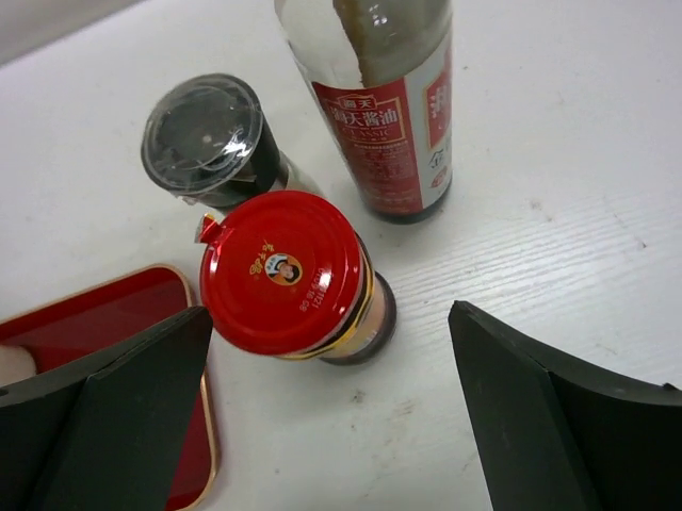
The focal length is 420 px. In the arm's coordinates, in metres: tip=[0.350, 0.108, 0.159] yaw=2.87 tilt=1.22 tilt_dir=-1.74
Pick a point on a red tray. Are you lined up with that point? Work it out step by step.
Red tray: at (100, 316)
Going straight down, the gripper lands at: (331, 314)
Gap right in the picture ≈ -0.229 m
Gap up in the picture ≈ 0.036 m
Picture right, in the arm's axes = (cos(yaw), sin(yaw)) = (cos(2.87), sin(2.87)) = (-0.963, 0.268)
Picture up, in the arm's axes = (-sin(yaw), cos(yaw)) = (-0.268, -0.963)
Move = gap right · picture right + gap up · picture up = -0.229 · (-0.963, 0.268) + 0.036 · (-0.268, -0.963) = (0.211, -0.096) m
Target = tip + move = (0.350, 0.108) + (0.211, -0.096) = (0.561, 0.012) m
Length of the move = √(0.211² + (-0.096)²) = 0.232 m
Lined up (within 0.02 m)? 0.232 ≥ 0.02, so no
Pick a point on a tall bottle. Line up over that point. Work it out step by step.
Tall bottle: at (373, 58)
Going straight down, the gripper lands at: (331, 314)
Gap right in the picture ≈ 0.026 m
Gap up in the picture ≈ 0.080 m
Picture right, in the arm's axes = (cos(yaw), sin(yaw)) = (cos(2.87), sin(2.87)) = (-0.963, 0.268)
Picture up, in the arm's axes = (-sin(yaw), cos(yaw)) = (-0.268, -0.963)
Move = gap right · picture right + gap up · picture up = 0.026 · (-0.963, 0.268) + 0.080 · (-0.268, -0.963) = (-0.046, -0.070) m
Target = tip + move = (0.350, 0.108) + (-0.046, -0.070) = (0.304, 0.038) m
Length of the move = √((-0.046)² + (-0.070)²) = 0.084 m
Lined up already (within 0.02 m)? 0.084 ≥ 0.02, so no
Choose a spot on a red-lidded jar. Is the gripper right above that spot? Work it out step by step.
Red-lidded jar: at (294, 292)
Going straight down, the gripper lands at: (331, 314)
Gap right in the picture ≈ -0.013 m
Gap up in the picture ≈ 0.009 m
Picture right, in the arm's axes = (cos(yaw), sin(yaw)) = (cos(2.87), sin(2.87)) = (-0.963, 0.268)
Picture up, in the arm's axes = (-sin(yaw), cos(yaw)) = (-0.268, -0.963)
Move = gap right · picture right + gap up · picture up = -0.013 · (-0.963, 0.268) + 0.009 · (-0.268, -0.963) = (0.010, -0.012) m
Target = tip + move = (0.350, 0.108) + (0.010, -0.012) = (0.360, 0.096) m
Length of the move = √(0.010² + (-0.012)²) = 0.016 m
Lined up (within 0.02 m)? 0.016 < 0.02, so yes
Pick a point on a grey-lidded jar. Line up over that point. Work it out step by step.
Grey-lidded jar: at (211, 153)
Going straight down, the gripper lands at: (331, 314)
Gap right in the picture ≈ -0.054 m
Gap up in the picture ≈ 0.074 m
Picture right, in the arm's axes = (cos(yaw), sin(yaw)) = (cos(2.87), sin(2.87)) = (-0.963, 0.268)
Picture up, in the arm's axes = (-sin(yaw), cos(yaw)) = (-0.268, -0.963)
Move = gap right · picture right + gap up · picture up = -0.054 · (-0.963, 0.268) + 0.074 · (-0.268, -0.963) = (0.032, -0.086) m
Target = tip + move = (0.350, 0.108) + (0.032, -0.086) = (0.382, 0.022) m
Length of the move = √(0.032² + (-0.086)²) = 0.092 m
Lined up already (within 0.02 m)? 0.092 ≥ 0.02, so no
